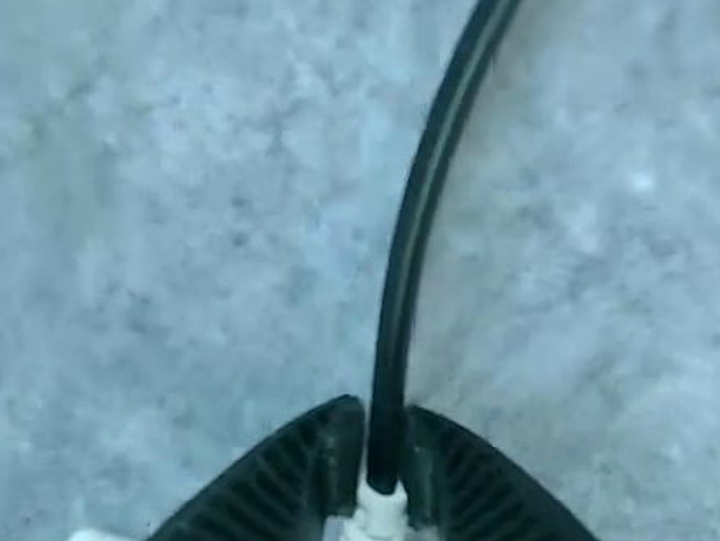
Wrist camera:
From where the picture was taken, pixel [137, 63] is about 4.2 inches away.
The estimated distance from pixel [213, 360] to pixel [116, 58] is 1.9 inches.
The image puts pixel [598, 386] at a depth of 5.0 inches.
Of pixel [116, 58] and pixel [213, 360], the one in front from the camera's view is pixel [116, 58].
